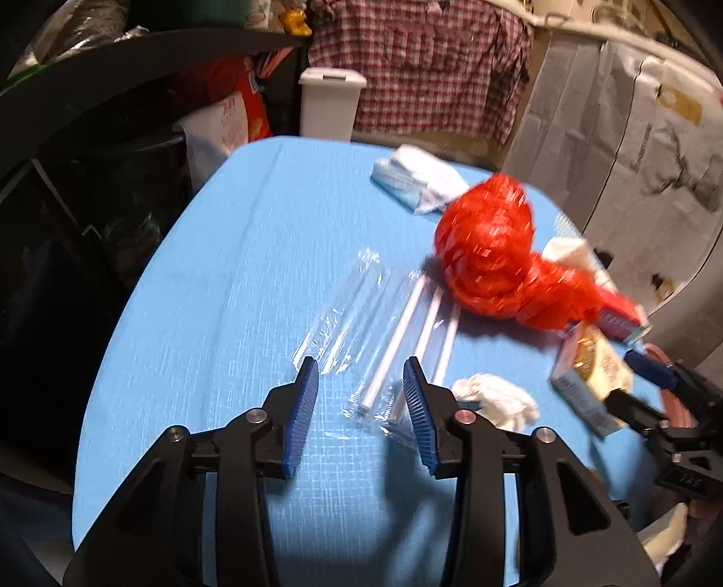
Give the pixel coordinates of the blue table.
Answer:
[216, 280]

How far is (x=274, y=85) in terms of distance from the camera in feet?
2.424

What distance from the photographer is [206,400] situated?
0.359 ft

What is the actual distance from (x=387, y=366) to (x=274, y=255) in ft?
0.329

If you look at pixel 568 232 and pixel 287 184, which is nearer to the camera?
pixel 287 184

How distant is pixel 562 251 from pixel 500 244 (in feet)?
0.317

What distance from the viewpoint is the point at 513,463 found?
0.062 meters

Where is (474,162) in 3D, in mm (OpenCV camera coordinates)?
(511, -599, 1094)

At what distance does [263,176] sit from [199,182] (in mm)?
212

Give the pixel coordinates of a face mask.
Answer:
(415, 180)

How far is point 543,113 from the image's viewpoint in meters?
0.635

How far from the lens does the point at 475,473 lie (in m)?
0.053

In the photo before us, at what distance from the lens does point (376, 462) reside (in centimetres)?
10.8

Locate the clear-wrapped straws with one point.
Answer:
(398, 334)

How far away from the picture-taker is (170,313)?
0.133 meters

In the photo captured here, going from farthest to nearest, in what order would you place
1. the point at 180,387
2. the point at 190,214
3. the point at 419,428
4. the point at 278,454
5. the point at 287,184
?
the point at 287,184, the point at 190,214, the point at 180,387, the point at 419,428, the point at 278,454

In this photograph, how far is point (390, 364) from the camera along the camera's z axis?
0.141 m

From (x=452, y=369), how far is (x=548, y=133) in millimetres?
915

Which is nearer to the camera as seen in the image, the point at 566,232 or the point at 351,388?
the point at 351,388

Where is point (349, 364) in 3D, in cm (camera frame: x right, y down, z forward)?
(-0.6, 3.5, 13.7)
